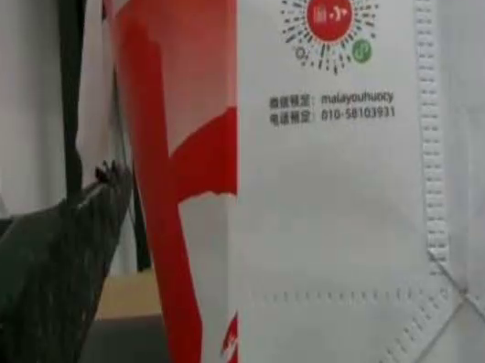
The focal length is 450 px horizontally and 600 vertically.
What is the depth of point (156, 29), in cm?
23.6
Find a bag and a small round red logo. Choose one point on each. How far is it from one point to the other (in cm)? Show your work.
Bag: at (356, 37), depth: about 20.8 cm
Small round red logo: at (328, 11), depth: about 20.9 cm
Difference across the image: about 1.6 cm
Depth difference = 20.9 - 20.8 = 0.1 cm
Straight-line distance = sqrt(difference across the image^2 + depth difference^2) = sqrt(1.6^2 + 0.1^2) = 1.6 cm
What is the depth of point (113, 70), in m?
0.275
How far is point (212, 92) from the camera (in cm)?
21.0
